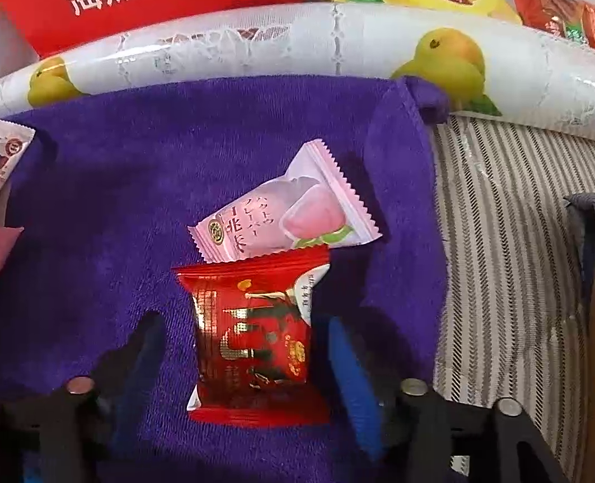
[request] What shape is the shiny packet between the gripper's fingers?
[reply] Roughly rectangular
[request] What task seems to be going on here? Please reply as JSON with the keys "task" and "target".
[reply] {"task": "picking up a wrapped snack with a gripper", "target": "red snack packet"}
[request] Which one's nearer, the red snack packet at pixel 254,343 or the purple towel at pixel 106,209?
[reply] red snack packet
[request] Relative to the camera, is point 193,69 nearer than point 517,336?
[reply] No
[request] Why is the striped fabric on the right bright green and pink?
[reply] The striped fabric on the right is actually beige or grey with dark stripes, not green and pink.
